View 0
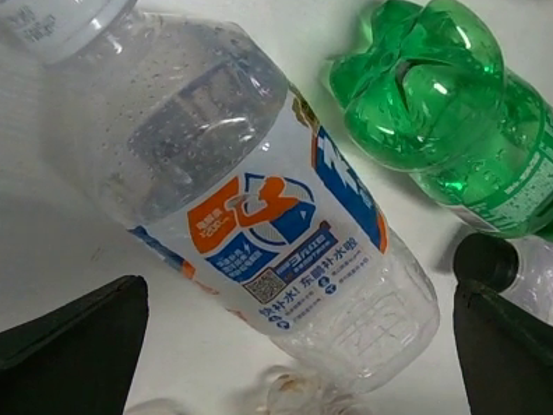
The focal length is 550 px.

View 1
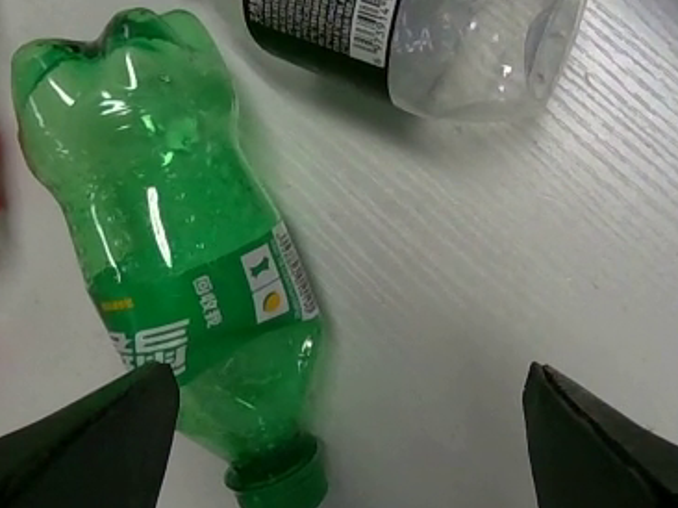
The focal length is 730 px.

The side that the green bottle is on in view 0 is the right.
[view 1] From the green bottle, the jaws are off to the right as seen in the photo.
